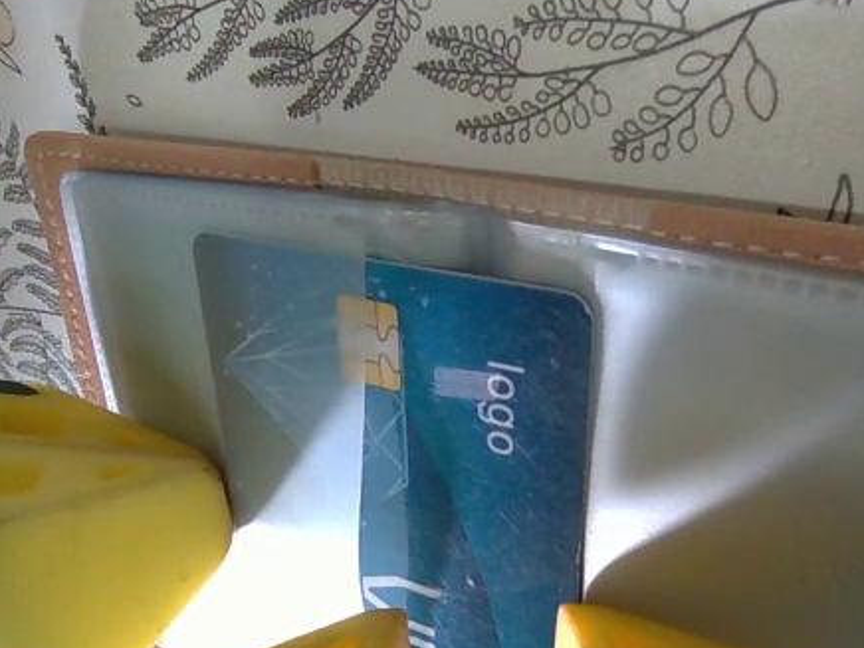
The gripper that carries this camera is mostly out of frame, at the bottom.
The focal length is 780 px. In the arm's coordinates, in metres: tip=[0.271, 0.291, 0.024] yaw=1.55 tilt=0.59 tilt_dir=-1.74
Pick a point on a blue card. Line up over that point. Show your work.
Blue card: pixel (492, 450)
Where the gripper would land: (520, 609)
Gap right in the image ≈ -0.003 m
Gap up in the image ≈ 0.023 m
Image right, in the arm's axes = (cos(yaw), sin(yaw)) = (cos(1.55), sin(1.55)) = (0.021, 1.000)
Image up, in the arm's axes = (-sin(yaw), cos(yaw)) = (-1.000, 0.021)
Move = gap right * image right + gap up * image up = -0.003 * (0.021, 1.000) + 0.023 * (-1.000, 0.021) = (-0.023, -0.003) m
New position = tip + move = (0.271, 0.291) + (-0.023, -0.003) = (0.248, 0.288) m
Distance to move = sqrt((-0.023)^2 + (-0.003)^2) = 0.023 m
Lined up before moving (within 0.02 m)? 0.023 >= 0.02, so no
